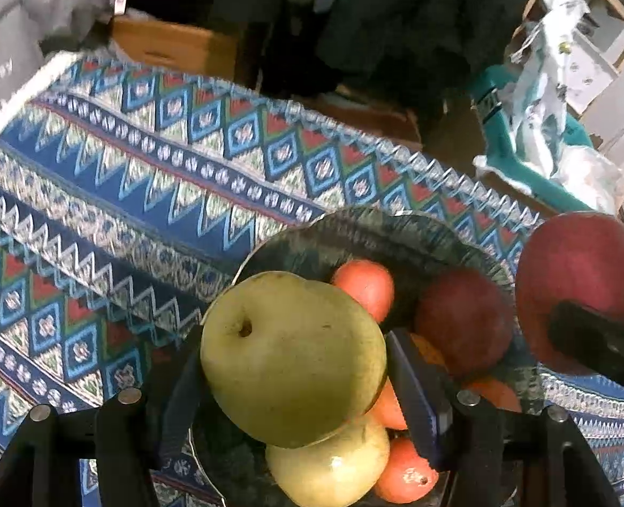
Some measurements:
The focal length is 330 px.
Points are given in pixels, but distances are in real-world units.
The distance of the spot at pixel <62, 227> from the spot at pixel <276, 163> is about 18.2 cm.
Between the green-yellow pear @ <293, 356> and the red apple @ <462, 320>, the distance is 13.8 cm.
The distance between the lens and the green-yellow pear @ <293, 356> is 8.4 cm.
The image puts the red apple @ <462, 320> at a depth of 18.2 cm.
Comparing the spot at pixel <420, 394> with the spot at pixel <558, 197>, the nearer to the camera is the spot at pixel <420, 394>.
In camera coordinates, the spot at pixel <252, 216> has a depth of 24.7 cm.
